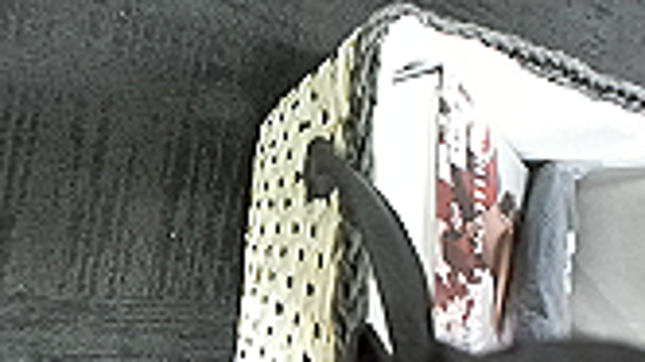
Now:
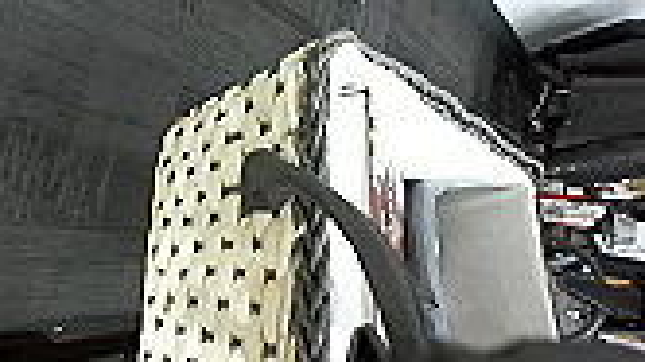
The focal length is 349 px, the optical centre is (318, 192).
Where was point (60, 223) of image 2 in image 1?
[187, 220]
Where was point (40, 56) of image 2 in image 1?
[167, 77]
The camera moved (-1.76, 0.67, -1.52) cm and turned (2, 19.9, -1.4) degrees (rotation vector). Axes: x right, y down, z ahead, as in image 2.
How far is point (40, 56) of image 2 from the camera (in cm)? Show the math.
Match in image 1: (167, 77)
Lens distortion: small
With the camera's turn undone = (167, 77) rotated by (-2, -19.9, 1.4) degrees = (-3, 57)
Parallax in x = -3 - 40 = -43 px
Pixels from centre = -3 - 318 = -321 px
Depth = (focal length · move right - pixels from centre · move ahead) / parallax = (349 · (-1.76) - (-321) · (-1.52)) / (-43) = (-614.24 - 487.92) / (-43) = -1102.16 / (-43) = 25.6 cm
